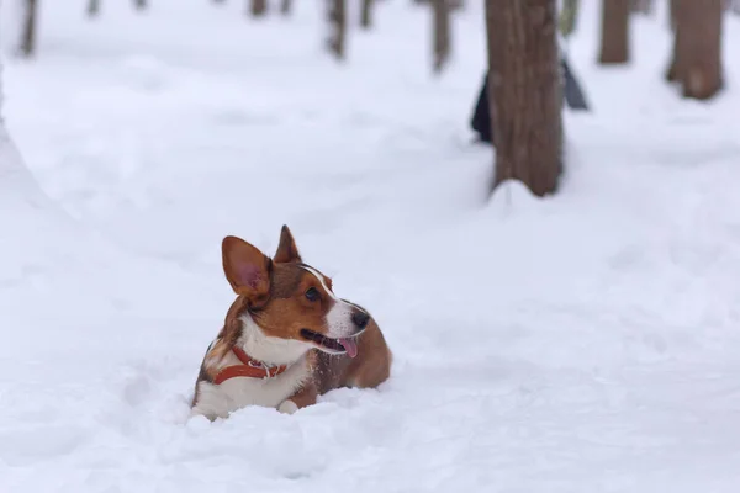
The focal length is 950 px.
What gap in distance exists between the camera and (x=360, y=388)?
17.5ft

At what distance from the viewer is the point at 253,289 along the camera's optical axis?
4.65 metres

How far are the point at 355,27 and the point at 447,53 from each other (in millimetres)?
10113

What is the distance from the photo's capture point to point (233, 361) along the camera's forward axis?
4699 millimetres

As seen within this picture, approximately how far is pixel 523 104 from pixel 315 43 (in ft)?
59.2

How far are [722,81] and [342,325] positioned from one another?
10.8 metres

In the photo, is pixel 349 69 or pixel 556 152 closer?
pixel 556 152

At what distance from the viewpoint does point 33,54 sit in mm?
18406

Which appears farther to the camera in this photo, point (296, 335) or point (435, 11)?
point (435, 11)

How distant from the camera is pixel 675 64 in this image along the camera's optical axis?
1441cm

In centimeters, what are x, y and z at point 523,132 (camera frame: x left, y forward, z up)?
(-137, 842, 102)

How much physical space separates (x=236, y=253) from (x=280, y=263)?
0.48 meters

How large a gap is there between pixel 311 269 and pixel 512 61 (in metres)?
4.22

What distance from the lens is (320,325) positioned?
464 cm

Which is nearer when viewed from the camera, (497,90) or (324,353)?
(324,353)

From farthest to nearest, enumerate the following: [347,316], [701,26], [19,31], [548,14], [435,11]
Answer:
[435,11] > [19,31] > [701,26] > [548,14] > [347,316]

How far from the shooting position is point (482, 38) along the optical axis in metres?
31.2

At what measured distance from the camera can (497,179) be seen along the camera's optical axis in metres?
8.77

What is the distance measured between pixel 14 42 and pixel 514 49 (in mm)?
12954

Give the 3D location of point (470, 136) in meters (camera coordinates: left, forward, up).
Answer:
(-1.31, 12.34, 1.44)

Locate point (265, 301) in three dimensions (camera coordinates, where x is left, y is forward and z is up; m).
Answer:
(0.51, 4.67, -0.27)

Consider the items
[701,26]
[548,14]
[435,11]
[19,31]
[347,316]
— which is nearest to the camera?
[347,316]

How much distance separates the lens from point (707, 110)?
1312 centimetres
